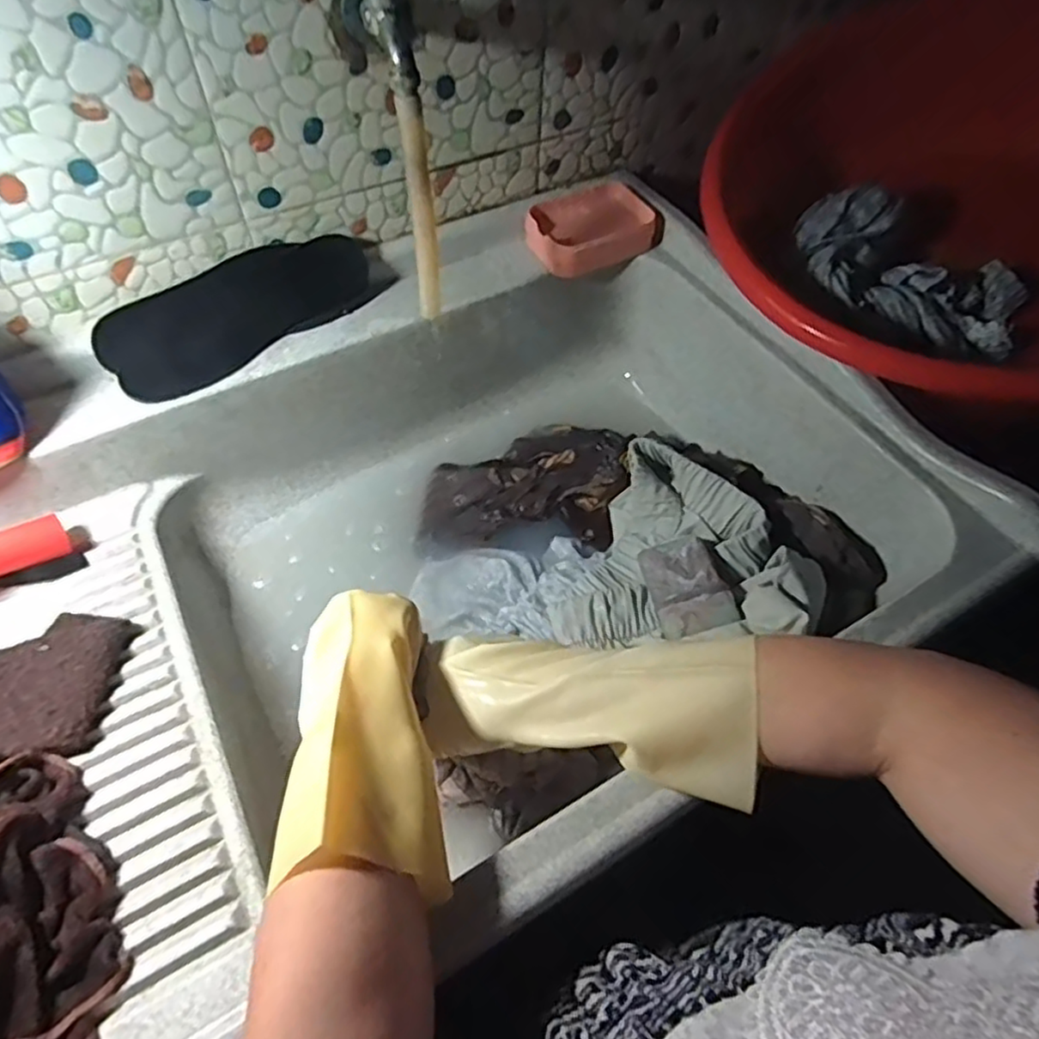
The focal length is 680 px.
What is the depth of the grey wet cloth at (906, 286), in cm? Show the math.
Endpoints: (802, 213), (1013, 351)
Physical size: about 26.2 cm
Size in pixels = sqrt((1013 - 802)^2 + (351 - 213)^2) = 252 px
Distance from the camera = focal length * physical size / size in pixels = 680 * 26.2 / 252 = 70.7 cm
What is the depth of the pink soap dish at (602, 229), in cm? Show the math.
Endpoints: (531, 250), (657, 211)
Physical size: about 13.9 cm
Size in pixels = sqrt((657 - 531)^2 + (250 - 211)^2) = 132 px
Distance from the camera = focal length * physical size / size in pixels = 680 * 13.9 / 132 = 71.6 cm
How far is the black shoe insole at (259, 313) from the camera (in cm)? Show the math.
Endpoints: (108, 372), (376, 251)
Physical size: about 26.8 cm
Size in pixels = sqrt((376 - 108)^2 + (372 - 251)^2) = 294 px
Distance from the camera = focal length * physical size / size in pixels = 680 * 26.8 / 294 = 62.0 cm
